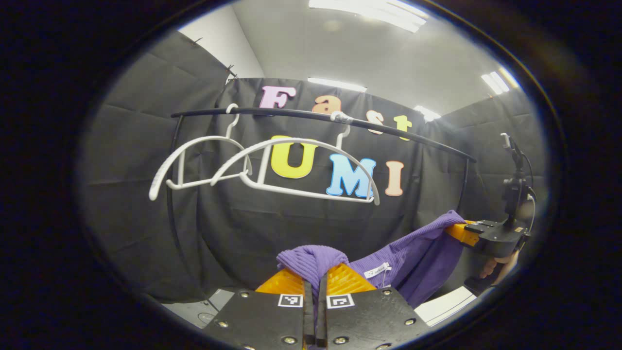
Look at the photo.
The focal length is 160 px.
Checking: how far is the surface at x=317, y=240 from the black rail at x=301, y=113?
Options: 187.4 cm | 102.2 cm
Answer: 102.2 cm
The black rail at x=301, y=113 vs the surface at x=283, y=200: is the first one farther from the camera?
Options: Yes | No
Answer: No
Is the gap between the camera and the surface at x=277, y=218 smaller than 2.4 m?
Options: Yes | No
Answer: Yes
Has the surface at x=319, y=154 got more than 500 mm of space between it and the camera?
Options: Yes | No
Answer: Yes
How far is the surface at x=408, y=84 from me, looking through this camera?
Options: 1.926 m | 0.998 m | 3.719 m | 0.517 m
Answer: 1.926 m
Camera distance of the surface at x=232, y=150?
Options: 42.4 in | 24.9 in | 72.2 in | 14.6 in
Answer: 42.4 in
